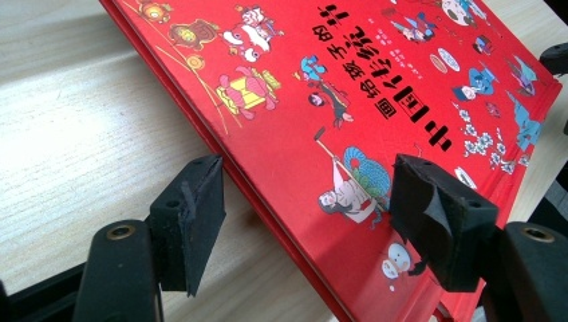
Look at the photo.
The actual distance between pixel (564, 122) and pixel (253, 145) is close to 32.7 centimeters.
The range from the camera to pixel (239, 289) is 11.8 centimeters.
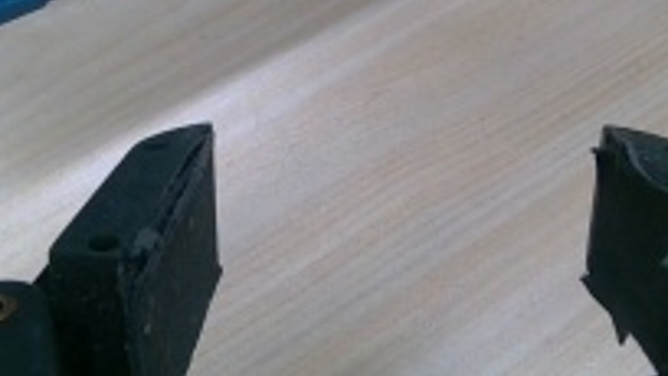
The actual distance between pixel (492, 305) and pixel (443, 119) is close to 5.0 centimeters.
The range from the camera to pixel (587, 178) is 18.4 centimeters.
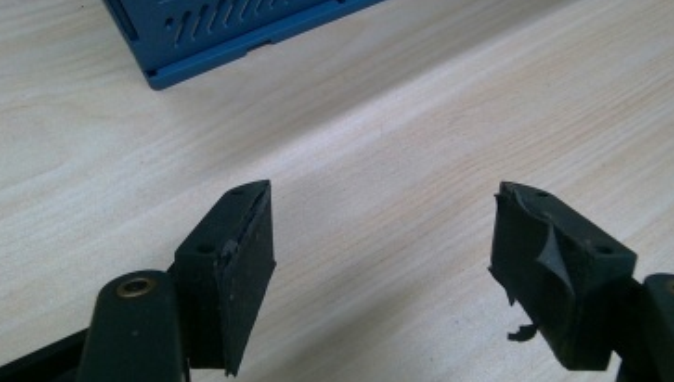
The actual distance between pixel (186, 277) and pixel (192, 190) is close to 7.7 centimeters.
The range from the camera to pixel (192, 190) is 14.0 centimeters.
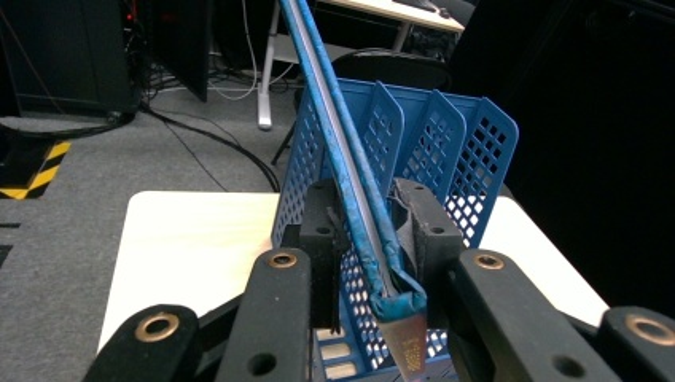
The actual distance between pixel (538, 164) and pixel (183, 357) is close to 175.7 centimeters.
The range from the camera to pixel (538, 164) is 153.8 centimeters.
